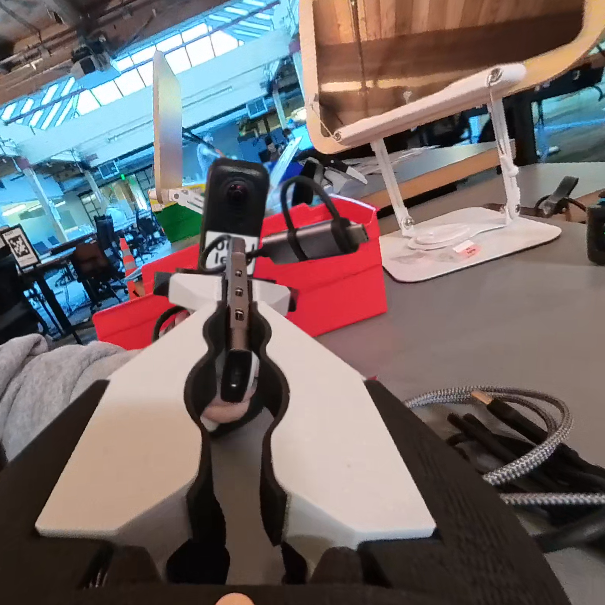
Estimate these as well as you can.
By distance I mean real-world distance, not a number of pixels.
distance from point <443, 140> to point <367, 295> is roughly 4220 mm
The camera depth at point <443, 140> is 4186 mm.
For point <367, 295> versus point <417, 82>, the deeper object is point <417, 82>.
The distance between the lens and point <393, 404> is 91 mm.
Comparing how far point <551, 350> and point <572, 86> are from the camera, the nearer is point <551, 350>.
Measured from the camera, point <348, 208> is 470 mm away.
